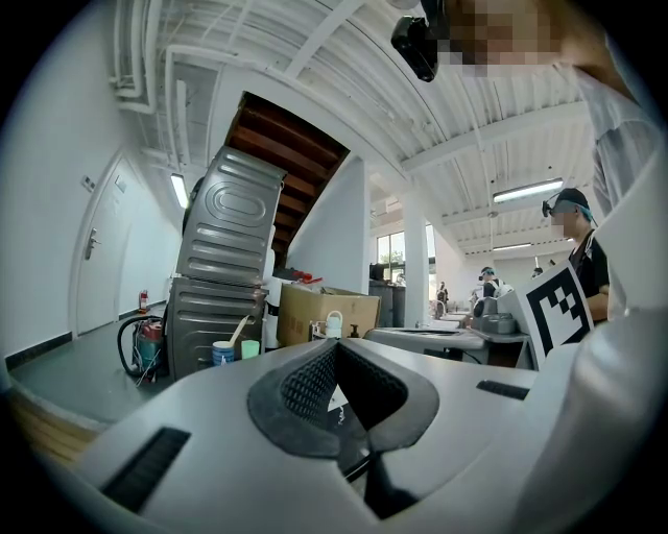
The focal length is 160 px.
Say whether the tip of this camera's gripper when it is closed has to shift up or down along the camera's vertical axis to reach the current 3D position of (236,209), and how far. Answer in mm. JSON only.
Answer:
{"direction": "up", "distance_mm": 370}

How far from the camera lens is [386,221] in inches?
143.41

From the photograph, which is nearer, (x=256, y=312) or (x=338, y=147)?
(x=256, y=312)

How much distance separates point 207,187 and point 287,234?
5.889ft

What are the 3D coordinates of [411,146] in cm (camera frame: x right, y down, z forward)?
(94.1, -146.9, 159.1)

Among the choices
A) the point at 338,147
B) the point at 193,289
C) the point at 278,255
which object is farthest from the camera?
the point at 278,255

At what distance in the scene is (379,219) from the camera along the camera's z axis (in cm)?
369.6

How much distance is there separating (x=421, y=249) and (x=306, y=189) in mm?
1672

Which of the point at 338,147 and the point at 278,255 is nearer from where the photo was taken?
the point at 338,147

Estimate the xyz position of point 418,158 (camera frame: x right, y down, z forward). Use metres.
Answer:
(1.051, -1.366, 1.674)

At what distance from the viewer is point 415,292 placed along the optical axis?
1807 millimetres

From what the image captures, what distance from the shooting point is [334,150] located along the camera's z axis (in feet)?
5.420

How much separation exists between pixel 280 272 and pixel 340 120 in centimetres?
164.2

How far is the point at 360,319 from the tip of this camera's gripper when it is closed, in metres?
0.949

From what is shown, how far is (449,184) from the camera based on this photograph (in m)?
2.101

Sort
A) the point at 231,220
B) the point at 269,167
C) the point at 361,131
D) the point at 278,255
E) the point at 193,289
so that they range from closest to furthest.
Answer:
the point at 193,289
the point at 231,220
the point at 269,167
the point at 361,131
the point at 278,255

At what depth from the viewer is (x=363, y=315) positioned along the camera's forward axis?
1016 mm

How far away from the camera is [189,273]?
61.7cm

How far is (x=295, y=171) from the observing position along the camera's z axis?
174.3cm

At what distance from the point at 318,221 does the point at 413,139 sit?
1611mm

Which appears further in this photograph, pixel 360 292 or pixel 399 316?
pixel 399 316

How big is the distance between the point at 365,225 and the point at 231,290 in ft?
4.065

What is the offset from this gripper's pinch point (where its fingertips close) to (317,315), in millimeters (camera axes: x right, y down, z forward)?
(-107, 222, 694)

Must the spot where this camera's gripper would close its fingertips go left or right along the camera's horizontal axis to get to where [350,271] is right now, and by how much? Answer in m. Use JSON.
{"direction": "right", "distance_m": 0.123}

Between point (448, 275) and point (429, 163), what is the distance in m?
4.195

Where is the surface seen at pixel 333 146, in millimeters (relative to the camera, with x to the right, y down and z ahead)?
(-37, -1411, 1637)

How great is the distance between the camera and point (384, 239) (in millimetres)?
4067
